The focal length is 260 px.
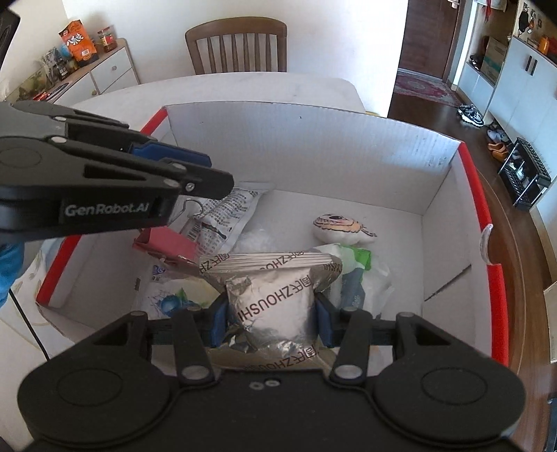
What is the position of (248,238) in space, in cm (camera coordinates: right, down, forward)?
(-2.1, 0.1, 22.6)

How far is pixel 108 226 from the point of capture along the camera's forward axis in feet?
0.26

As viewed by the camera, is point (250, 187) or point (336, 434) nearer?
point (336, 434)

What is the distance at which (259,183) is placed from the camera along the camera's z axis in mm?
281

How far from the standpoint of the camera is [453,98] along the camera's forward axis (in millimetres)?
1848

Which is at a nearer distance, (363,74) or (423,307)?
(423,307)

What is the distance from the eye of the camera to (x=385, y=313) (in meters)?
0.20

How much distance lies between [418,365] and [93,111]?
734 millimetres

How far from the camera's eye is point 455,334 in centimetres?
13.5

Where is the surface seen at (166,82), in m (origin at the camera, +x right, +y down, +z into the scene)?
(-0.247, -0.359, 0.489)

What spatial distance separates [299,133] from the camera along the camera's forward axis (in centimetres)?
21.5

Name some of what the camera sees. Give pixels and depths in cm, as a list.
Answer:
- box (313, 139): 21.7 cm
- plush toy (343, 227): 20.5 cm
- silver foil pouch (275, 305): 12.1 cm

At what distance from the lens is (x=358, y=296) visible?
0.17 metres

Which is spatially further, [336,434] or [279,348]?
[279,348]

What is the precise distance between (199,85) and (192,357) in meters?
0.54

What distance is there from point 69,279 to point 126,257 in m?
0.07

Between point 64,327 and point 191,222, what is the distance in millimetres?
154

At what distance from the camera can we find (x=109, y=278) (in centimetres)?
18.3
